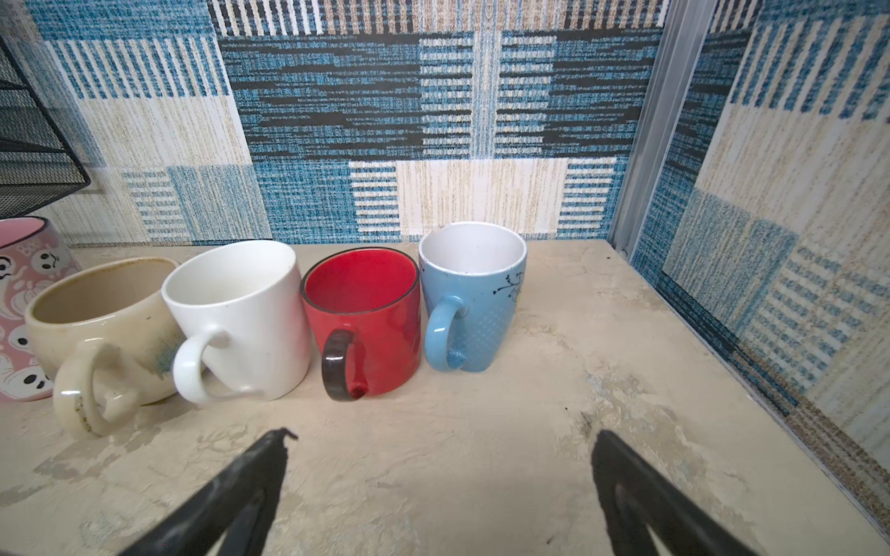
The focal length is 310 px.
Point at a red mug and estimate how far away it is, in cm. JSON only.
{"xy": [359, 290], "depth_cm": 28.7}
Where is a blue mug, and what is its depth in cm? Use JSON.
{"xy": [471, 253], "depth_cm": 27.4}
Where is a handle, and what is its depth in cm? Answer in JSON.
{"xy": [443, 354], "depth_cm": 19.3}
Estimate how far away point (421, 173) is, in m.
0.47
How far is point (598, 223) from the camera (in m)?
0.50
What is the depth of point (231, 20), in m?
0.38
